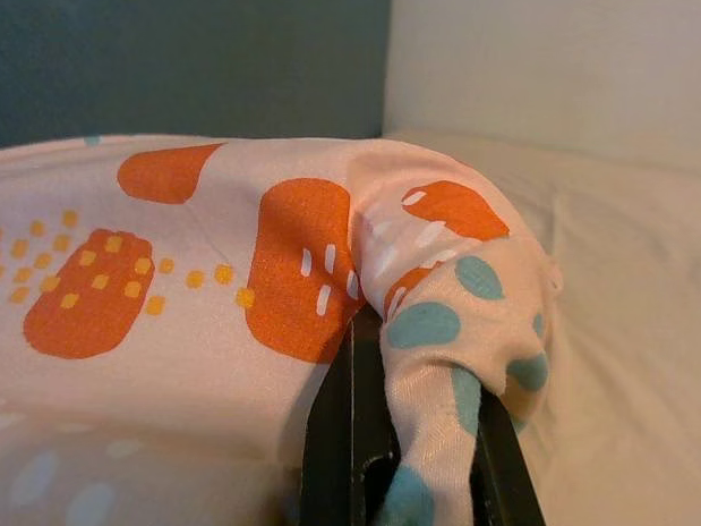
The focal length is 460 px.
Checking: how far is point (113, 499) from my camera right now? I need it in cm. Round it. 8 centimeters.
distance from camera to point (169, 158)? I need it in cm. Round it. 13 centimeters or so.
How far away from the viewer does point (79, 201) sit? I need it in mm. 132 millimeters, roughly.
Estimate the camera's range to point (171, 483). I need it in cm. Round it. Depth: 8 centimeters.
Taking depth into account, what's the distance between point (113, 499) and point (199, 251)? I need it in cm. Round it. Around 6 centimeters.
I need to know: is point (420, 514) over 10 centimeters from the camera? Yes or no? no
